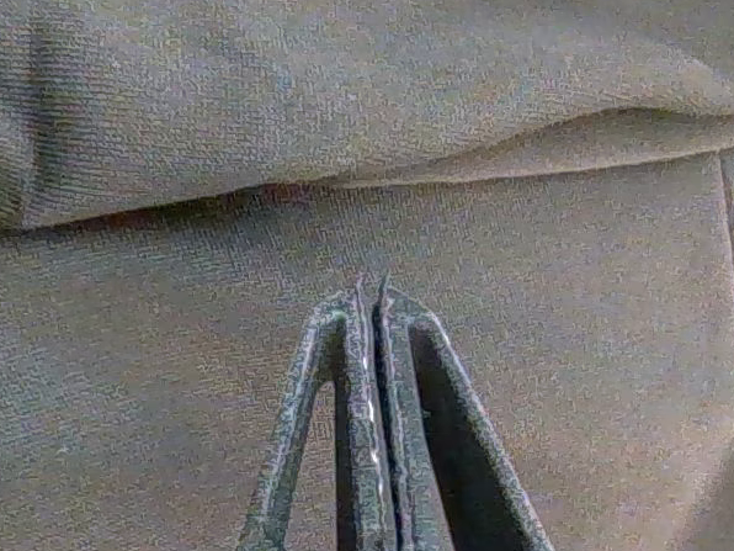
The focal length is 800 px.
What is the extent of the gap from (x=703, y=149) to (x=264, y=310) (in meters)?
0.110

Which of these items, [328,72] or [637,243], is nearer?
[328,72]

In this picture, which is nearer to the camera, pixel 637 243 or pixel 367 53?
pixel 367 53

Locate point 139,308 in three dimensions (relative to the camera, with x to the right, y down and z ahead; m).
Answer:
(-0.036, 0.005, 0.123)

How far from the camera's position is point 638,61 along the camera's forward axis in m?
0.161

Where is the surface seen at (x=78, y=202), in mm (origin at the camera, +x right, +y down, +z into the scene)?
(-42, -11, 114)

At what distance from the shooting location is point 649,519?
0.615ft

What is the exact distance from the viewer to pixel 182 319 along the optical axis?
127mm

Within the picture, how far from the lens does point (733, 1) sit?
186mm

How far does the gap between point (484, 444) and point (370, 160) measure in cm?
5.6

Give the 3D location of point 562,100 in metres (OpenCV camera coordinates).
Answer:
(0.035, -0.031, 0.151)

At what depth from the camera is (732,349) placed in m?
0.200

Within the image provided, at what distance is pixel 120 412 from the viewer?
122 millimetres

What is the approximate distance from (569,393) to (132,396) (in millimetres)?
93

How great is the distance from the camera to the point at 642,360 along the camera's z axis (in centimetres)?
18.2

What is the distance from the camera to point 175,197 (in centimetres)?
12.1

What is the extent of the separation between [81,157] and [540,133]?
0.086m

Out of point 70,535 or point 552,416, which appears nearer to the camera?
point 70,535

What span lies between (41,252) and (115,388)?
0.024 metres

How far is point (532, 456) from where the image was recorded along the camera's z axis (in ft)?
0.546
